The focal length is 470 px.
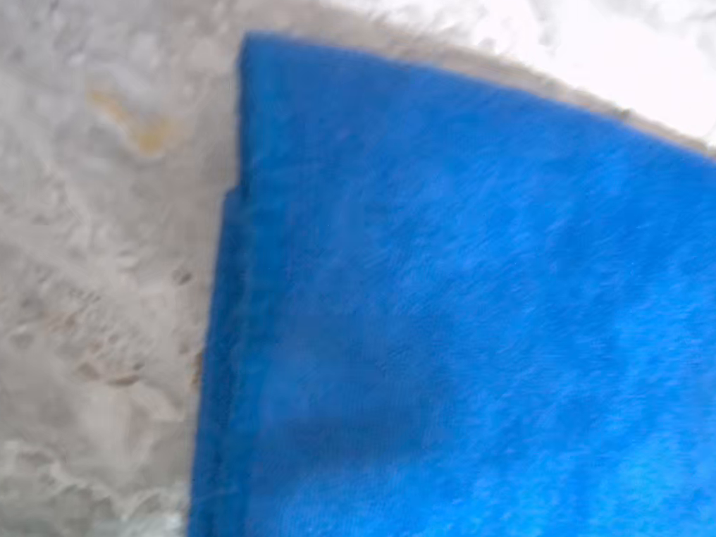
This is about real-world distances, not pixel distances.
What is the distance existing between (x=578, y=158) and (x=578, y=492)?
3.51 inches

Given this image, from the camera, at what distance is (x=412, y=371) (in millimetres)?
115

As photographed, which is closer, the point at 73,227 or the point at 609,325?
the point at 73,227

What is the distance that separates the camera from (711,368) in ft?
0.454

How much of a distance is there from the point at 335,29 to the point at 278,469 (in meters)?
0.091

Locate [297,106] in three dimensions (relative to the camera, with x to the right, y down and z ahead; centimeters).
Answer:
(-1.2, -3.0, 10.3)

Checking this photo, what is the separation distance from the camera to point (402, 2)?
0.108m

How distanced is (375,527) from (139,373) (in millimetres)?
67

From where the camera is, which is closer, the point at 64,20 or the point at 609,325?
the point at 64,20

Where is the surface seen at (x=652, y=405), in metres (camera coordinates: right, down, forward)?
(0.090, 0.039, 0.131)

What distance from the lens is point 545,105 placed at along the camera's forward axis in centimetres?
11.8

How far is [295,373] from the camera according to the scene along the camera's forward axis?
10.9cm

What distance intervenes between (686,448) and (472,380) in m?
0.083

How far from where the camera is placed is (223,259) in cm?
10.5

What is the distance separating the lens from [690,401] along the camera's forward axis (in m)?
0.136

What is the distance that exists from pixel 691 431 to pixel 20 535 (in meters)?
0.180

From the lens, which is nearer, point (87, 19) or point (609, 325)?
point (87, 19)

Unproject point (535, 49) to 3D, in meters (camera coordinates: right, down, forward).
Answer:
(0.044, -0.050, 0.118)

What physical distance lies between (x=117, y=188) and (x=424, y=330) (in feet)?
0.228

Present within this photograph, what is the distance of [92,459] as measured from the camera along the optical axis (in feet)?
0.340

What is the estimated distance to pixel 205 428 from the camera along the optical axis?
108 mm
